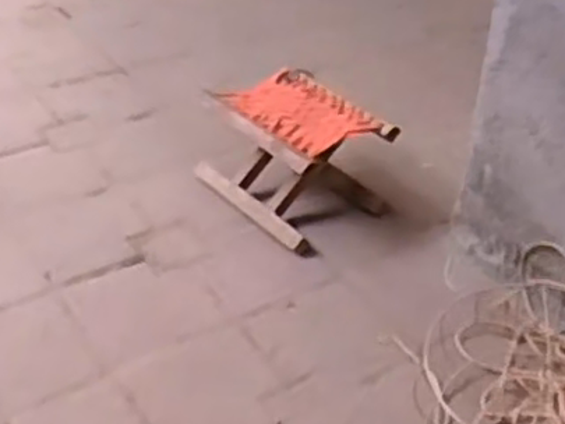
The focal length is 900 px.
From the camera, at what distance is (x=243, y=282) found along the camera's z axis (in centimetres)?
145.8

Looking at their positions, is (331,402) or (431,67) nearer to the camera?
(331,402)

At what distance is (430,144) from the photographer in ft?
6.105

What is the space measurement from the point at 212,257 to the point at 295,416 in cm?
35.2

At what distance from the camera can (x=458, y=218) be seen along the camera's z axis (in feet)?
5.240

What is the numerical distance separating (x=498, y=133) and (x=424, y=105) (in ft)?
1.981

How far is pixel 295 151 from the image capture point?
4.840 feet

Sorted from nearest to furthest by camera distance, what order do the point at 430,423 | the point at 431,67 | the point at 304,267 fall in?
the point at 430,423 → the point at 304,267 → the point at 431,67

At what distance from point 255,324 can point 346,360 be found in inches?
5.97

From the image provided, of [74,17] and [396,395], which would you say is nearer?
[396,395]

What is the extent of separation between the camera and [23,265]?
146.7 cm

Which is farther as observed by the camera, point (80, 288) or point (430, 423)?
point (80, 288)

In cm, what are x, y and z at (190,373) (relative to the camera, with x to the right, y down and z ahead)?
(-13.1, 22.9, 129.5)

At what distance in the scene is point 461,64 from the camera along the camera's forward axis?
208.9cm

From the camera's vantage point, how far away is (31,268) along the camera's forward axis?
1459 millimetres

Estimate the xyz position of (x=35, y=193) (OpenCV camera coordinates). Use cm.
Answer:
(-44.6, -3.5, 163.0)

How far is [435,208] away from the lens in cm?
167.1

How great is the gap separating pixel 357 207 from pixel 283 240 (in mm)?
192

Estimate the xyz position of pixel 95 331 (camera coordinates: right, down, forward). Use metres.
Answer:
(-0.277, 0.176, 1.348)

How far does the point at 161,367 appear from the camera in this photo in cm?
129.6

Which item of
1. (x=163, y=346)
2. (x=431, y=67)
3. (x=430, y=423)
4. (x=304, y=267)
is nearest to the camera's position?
(x=430, y=423)

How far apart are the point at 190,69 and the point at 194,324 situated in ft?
2.860

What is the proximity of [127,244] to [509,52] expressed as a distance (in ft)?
2.284
